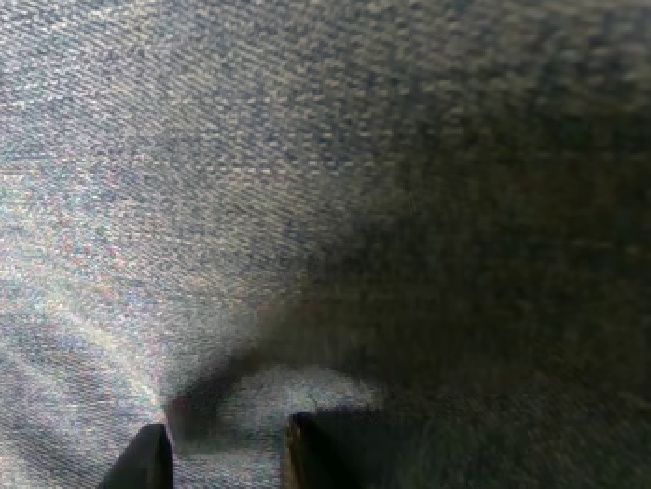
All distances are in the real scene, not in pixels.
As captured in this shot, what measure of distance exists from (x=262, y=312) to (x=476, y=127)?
0.04m

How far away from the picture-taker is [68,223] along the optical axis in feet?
0.32

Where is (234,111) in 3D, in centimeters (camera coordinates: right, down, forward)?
(-1.4, -2.0, 8.8)

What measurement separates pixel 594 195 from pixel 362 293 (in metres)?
0.03

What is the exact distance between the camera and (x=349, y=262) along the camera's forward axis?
0.09 metres

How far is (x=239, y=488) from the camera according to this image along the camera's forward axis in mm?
99

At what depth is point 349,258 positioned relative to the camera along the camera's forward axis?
89 mm

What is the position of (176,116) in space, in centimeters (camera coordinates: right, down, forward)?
(-2.3, -2.0, 9.0)

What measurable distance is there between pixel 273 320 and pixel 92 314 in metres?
0.03

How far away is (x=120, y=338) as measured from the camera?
10.1cm

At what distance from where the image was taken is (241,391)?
0.319 feet

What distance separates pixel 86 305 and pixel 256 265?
0.03m

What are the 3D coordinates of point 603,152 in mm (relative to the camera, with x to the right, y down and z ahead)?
(32, -11, 78)

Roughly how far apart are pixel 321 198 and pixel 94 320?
47 millimetres

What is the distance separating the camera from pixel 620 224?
0.08 metres

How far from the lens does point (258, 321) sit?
0.09 meters

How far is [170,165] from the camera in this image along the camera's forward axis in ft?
0.30
